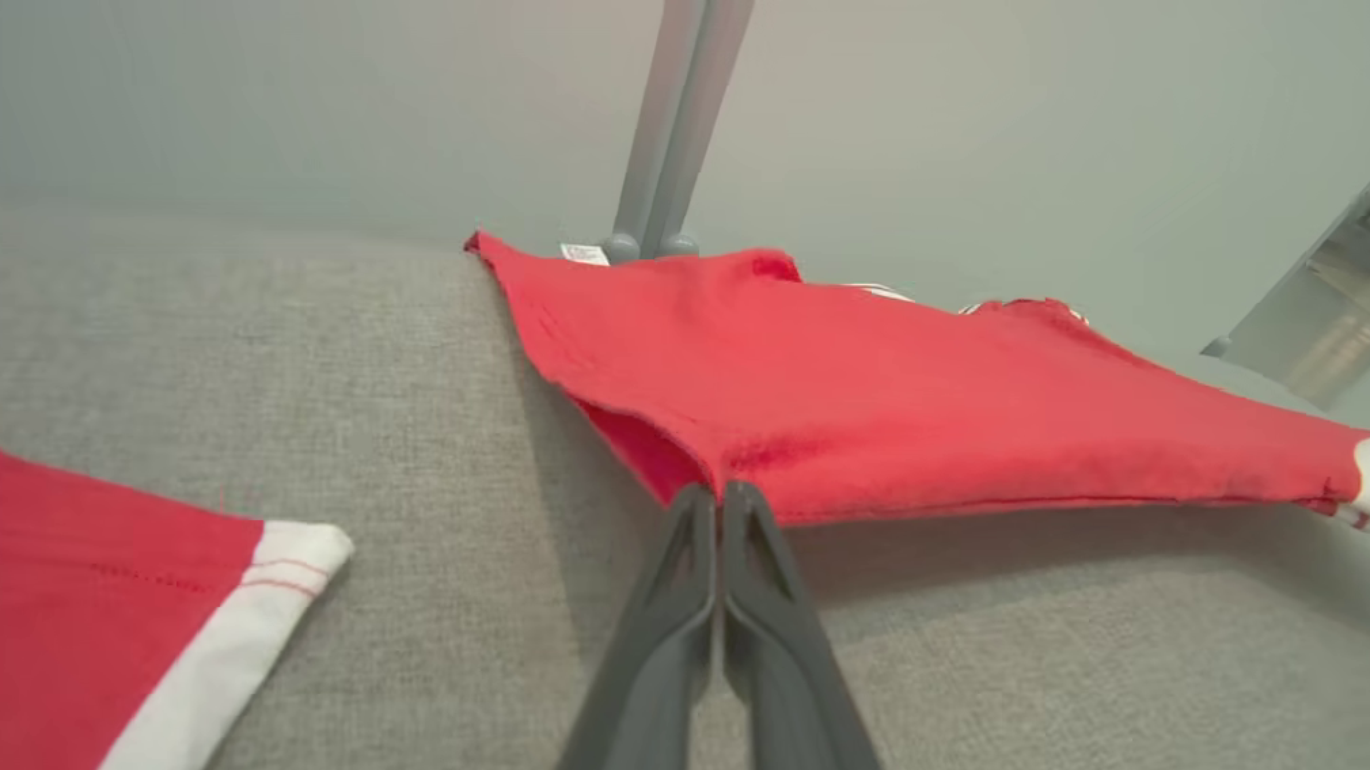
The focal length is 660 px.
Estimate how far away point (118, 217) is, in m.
0.24
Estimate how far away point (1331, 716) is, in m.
0.22
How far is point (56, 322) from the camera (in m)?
0.18
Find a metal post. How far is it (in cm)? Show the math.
Position in the image: (678, 122)
Edges: (639, 120), (710, 137)
Size in pixels = sqrt((710 - 639)**2 + (137 - 120)**2) = 73 px
True size ~ 6.6 cm
Distance from the camera = focal length * true size / size in pixels = 660 * 6.6 / 73 = 59.7 cm
